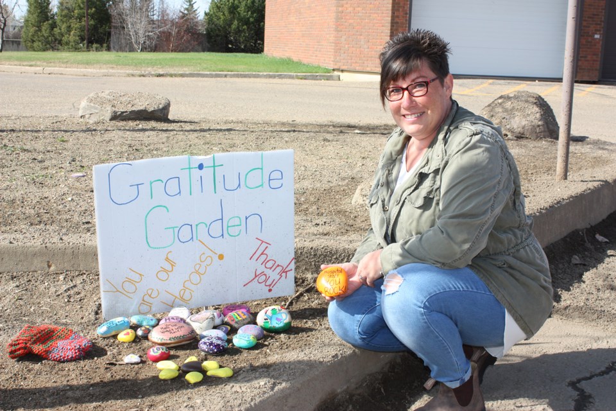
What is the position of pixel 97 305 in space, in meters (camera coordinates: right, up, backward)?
(-1.07, -0.50, -3.19)

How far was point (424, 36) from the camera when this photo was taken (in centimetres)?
247

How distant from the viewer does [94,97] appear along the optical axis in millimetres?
7809

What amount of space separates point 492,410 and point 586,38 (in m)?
19.1

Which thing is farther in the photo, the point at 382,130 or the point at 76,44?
the point at 76,44

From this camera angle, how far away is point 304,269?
3574mm

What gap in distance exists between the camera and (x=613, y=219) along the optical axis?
5160 mm

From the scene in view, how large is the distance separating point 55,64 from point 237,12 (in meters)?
18.0

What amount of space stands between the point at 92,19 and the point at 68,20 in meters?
1.30

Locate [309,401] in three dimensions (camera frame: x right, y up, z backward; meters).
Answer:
(0.01, -0.77, -2.48)

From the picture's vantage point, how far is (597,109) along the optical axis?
41.4 ft

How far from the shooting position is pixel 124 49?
118 ft

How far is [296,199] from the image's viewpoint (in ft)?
15.4

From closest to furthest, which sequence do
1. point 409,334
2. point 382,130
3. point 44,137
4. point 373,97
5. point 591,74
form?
1. point 409,334
2. point 44,137
3. point 382,130
4. point 373,97
5. point 591,74

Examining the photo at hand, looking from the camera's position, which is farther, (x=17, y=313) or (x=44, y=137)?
(x=44, y=137)

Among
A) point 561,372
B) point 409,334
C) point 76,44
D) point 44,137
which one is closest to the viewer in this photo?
point 409,334

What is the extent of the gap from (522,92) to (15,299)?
260 inches

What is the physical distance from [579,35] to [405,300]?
18885mm

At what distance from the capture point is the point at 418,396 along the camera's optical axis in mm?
2816

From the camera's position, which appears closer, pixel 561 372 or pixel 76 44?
pixel 561 372

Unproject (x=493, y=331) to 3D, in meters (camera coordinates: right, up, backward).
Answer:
(0.70, -0.48, -2.38)

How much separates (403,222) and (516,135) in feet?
18.1

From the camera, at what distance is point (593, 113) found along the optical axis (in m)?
11.9
